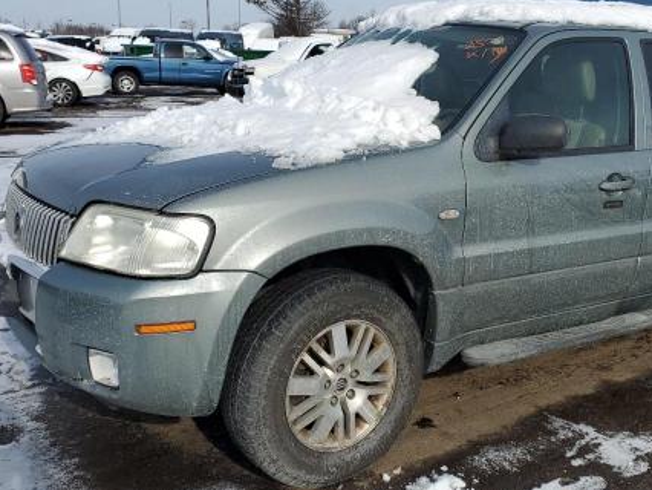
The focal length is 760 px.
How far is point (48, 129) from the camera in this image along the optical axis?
548 inches

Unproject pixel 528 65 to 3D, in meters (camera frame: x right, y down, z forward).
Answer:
(0.89, -0.79, 3.28)

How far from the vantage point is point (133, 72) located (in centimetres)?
2252

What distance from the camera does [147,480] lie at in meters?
3.00

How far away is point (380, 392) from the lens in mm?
2999

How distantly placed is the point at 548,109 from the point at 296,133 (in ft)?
3.87

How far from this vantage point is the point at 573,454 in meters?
3.17

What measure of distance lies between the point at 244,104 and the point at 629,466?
246cm

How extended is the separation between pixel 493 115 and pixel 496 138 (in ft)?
0.36

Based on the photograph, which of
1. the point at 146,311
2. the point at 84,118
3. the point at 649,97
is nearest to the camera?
the point at 146,311

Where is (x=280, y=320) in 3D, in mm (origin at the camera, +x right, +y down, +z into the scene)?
(-155, 262, 2673)

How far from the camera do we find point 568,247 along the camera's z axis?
11.0 ft

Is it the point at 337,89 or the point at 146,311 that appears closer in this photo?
the point at 146,311

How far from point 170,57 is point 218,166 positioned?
2097 cm

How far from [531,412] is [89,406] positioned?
2.03m

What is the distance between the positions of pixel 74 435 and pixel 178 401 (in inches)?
36.2

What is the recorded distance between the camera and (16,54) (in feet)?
43.5

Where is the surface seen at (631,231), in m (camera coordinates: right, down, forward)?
(1.45, -0.06, 3.56)

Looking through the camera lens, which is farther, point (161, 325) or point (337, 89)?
point (337, 89)

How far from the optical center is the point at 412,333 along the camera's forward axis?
300 cm

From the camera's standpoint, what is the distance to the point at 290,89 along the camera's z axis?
12.4 feet

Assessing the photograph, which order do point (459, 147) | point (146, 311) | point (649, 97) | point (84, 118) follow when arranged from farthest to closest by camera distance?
point (84, 118) → point (649, 97) → point (459, 147) → point (146, 311)
